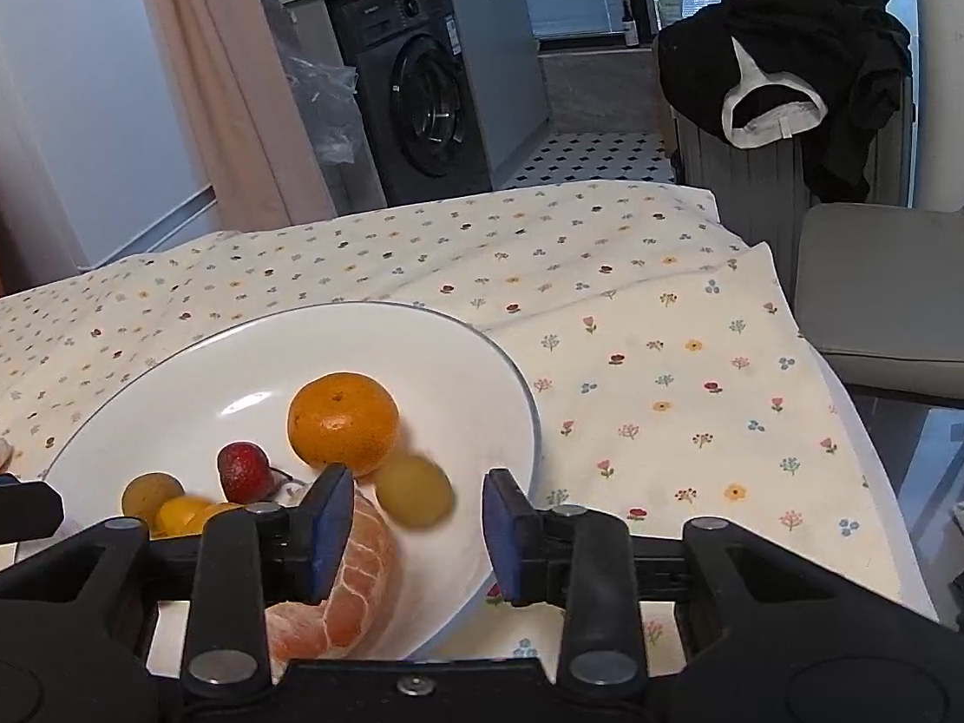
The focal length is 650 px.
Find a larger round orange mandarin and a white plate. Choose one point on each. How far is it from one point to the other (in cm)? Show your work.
Larger round orange mandarin: pixel (341, 417), depth ~ 23.2 cm
White plate: pixel (466, 404), depth ~ 23.9 cm
Offset in the image plane ~ 4.6 cm
Depth offset = 23.9 - 23.2 = 0.7 cm
Total distance = sqrt(offset in the image plane**2 + depth offset**2) = sqrt(4.6**2 + 0.7**2) = 4.7 cm
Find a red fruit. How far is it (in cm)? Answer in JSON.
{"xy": [245, 467], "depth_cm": 23.7}
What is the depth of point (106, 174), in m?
1.028
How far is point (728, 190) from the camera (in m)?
1.009
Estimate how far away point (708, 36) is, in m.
0.889
